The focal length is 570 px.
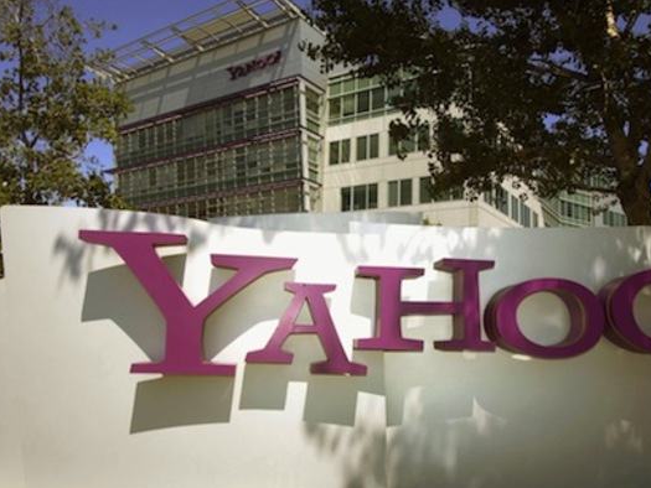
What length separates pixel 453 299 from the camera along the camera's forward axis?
20.9 ft

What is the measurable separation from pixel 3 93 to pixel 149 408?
16079 mm

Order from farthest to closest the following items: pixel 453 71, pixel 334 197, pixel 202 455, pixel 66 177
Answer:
pixel 334 197, pixel 66 177, pixel 453 71, pixel 202 455

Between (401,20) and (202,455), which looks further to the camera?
(401,20)

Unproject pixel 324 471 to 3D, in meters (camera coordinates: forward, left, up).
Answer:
(5.72, 0.01, -2.31)

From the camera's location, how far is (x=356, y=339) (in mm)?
5949

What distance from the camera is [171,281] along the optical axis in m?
5.69

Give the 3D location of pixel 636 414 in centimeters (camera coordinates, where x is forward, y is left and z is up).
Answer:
(639, -358, -196)

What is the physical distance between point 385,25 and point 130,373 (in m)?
8.01

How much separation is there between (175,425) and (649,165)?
9.30 metres

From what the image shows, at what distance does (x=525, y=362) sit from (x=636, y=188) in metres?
5.90

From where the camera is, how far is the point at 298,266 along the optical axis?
5.99 meters

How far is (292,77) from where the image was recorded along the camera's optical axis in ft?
126

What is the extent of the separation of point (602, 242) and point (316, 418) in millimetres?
3838

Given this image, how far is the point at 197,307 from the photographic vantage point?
5664 millimetres

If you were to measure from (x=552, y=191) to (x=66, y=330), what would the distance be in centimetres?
1093

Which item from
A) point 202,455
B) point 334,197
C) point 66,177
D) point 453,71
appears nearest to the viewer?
point 202,455

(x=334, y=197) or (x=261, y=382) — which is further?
(x=334, y=197)

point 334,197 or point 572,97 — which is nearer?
point 572,97

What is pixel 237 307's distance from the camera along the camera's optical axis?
5.90 metres

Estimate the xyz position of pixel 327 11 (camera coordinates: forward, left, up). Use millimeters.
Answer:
(11322, -55, 4576)

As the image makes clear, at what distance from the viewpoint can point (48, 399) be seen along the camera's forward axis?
5748 millimetres

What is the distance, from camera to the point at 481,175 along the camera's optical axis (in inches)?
486
